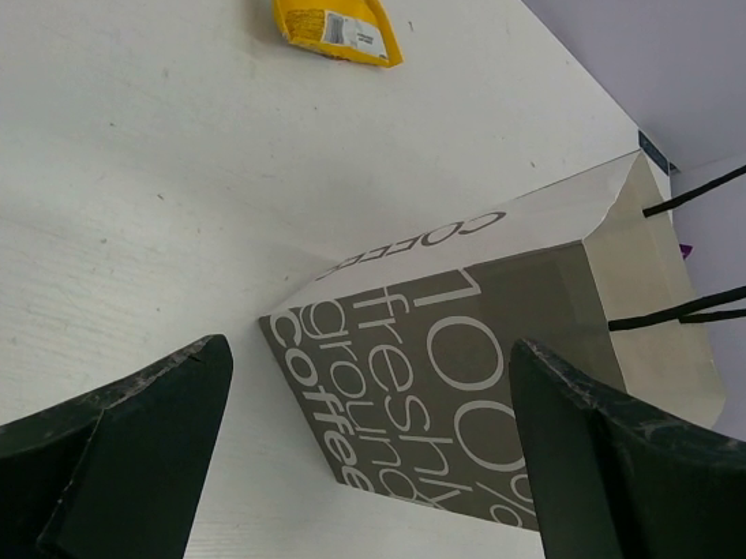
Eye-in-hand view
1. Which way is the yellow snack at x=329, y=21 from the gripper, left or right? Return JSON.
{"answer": "left"}
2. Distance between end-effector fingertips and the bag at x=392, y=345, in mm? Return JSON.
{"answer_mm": 118}
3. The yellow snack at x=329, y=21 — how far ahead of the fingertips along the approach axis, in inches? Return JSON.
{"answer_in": 12.4}
